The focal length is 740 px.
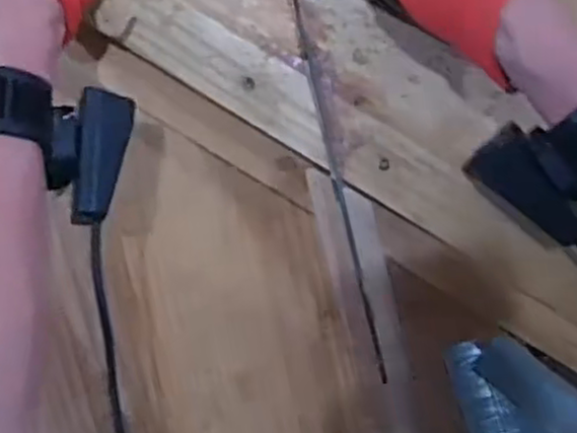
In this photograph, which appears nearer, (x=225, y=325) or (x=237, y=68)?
(x=237, y=68)

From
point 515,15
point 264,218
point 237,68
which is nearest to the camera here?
point 515,15

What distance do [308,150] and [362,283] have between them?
0.087m

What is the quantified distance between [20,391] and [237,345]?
21.3cm

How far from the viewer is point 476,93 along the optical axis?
434 millimetres

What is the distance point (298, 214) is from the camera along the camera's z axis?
481 mm

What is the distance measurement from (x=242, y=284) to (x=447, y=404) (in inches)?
6.23

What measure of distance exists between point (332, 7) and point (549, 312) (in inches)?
9.03

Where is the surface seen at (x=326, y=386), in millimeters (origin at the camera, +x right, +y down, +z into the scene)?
(25, 114, 494)

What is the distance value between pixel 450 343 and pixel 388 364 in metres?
0.051

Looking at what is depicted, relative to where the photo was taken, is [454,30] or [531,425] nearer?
[454,30]

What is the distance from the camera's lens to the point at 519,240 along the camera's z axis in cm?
43.2

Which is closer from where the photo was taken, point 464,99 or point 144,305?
point 464,99

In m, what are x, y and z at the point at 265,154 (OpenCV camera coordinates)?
(-0.015, -0.039, 0.469)

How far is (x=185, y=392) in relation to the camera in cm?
50.5

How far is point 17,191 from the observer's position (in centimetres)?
33.7

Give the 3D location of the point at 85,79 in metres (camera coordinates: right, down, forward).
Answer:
(-0.125, -0.084, 0.455)

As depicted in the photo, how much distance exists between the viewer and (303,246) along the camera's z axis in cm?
48.5

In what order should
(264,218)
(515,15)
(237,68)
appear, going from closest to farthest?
(515,15)
(237,68)
(264,218)

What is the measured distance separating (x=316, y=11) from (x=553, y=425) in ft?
1.022

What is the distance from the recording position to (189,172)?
48.1 cm

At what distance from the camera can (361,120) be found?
17.15 inches

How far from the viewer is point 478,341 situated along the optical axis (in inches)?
18.75
